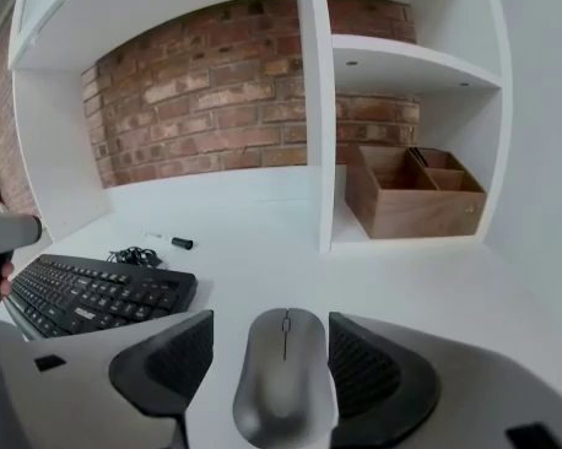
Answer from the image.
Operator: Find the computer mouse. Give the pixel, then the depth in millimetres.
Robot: (x=284, y=383), 96 mm
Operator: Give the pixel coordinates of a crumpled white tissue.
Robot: This photo doesn't show any crumpled white tissue.
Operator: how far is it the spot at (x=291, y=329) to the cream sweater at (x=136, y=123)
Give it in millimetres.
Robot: I can't answer that: there isn't a cream sweater in the photo.
